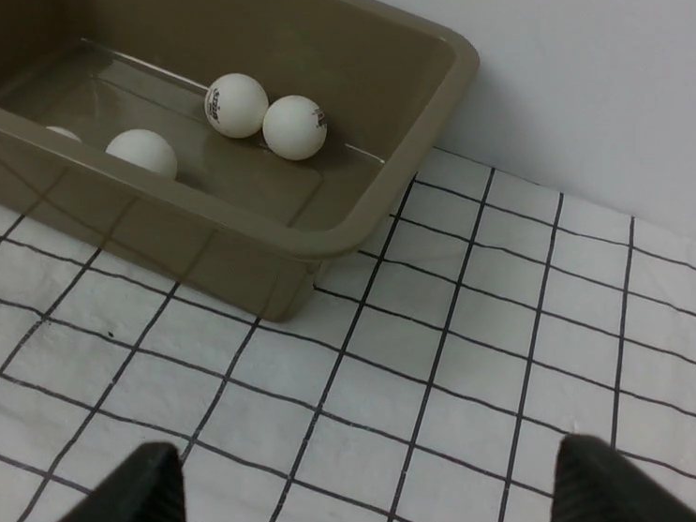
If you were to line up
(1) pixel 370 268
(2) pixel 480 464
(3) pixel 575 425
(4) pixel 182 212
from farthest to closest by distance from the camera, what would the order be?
(1) pixel 370 268
(3) pixel 575 425
(2) pixel 480 464
(4) pixel 182 212

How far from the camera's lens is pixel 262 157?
546 millimetres

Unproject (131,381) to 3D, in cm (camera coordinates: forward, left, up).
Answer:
(40.5, 10.4, -5.8)

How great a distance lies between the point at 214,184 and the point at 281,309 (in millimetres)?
120

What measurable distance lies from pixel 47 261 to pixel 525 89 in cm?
30.8

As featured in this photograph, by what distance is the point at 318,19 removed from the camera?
53.4cm

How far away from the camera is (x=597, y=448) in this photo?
11.0 centimetres

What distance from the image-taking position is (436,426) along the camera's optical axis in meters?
0.418

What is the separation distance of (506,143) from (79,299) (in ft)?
0.974

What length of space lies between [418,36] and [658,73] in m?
0.143

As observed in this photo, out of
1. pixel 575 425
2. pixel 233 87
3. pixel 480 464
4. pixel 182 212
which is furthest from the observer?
pixel 233 87

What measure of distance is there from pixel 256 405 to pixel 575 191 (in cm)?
28.5

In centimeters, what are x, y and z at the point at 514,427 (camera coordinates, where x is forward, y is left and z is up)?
(42.7, -8.4, -8.4)

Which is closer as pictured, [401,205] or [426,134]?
[426,134]

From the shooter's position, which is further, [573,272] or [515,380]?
[573,272]

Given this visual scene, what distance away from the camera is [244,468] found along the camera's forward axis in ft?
1.254

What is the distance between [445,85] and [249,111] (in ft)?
0.424

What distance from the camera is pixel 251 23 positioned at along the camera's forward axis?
55.2 cm

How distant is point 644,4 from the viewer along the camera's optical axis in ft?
1.592

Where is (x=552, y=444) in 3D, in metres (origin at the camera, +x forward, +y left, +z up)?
(0.423, -0.102, -0.092)

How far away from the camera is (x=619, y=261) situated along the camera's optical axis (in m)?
0.537

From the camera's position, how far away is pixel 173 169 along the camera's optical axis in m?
0.489

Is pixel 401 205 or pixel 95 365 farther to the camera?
pixel 401 205
